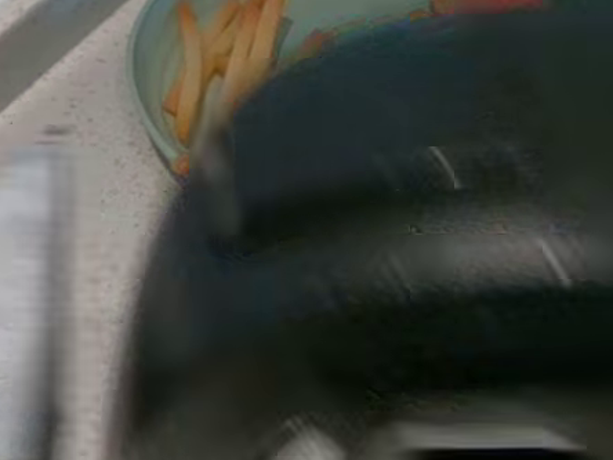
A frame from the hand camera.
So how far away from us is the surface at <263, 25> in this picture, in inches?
Roughly 17.3 in.
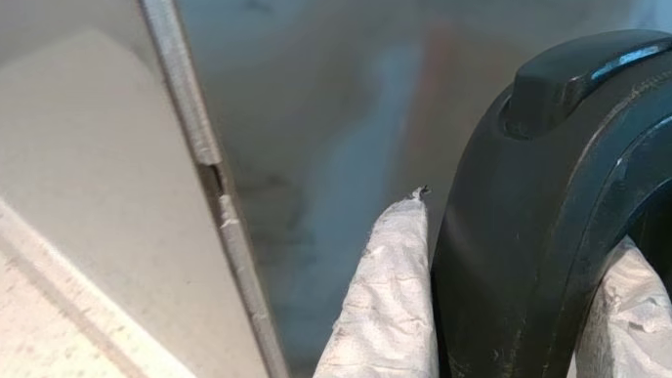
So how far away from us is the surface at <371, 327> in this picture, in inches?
Roughly 3.8 in.
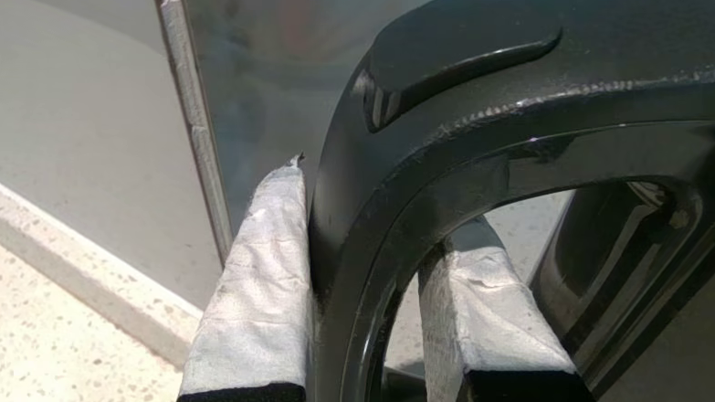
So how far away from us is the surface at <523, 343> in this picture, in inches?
Roughly 3.5 in.
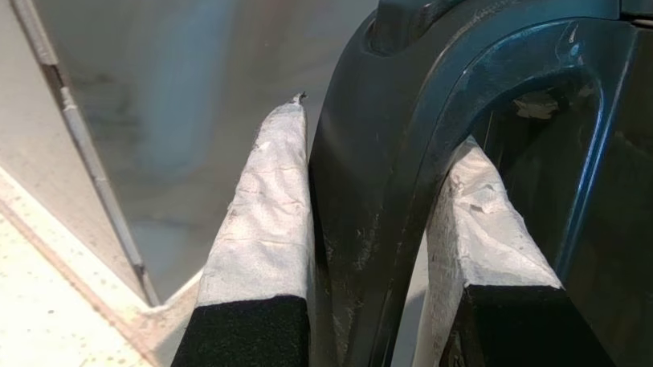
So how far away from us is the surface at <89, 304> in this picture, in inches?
Roughly 13.3 in.
